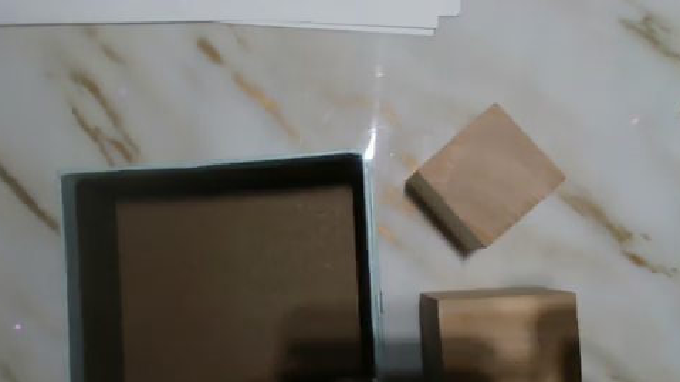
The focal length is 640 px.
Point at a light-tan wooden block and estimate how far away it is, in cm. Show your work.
Position in the image: (490, 176)
Opposite edges: (450, 142), (518, 219)
Apparent size = √((518 - 450)² + (219 - 142)²) = 103 px
Physical size ≈ 4.7 cm
Depth = focal length · physical size / apparent size = 640 · 4.7 / 103 = 29.2 cm
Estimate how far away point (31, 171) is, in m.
0.381
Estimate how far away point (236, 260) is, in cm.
36.3
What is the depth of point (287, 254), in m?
0.360
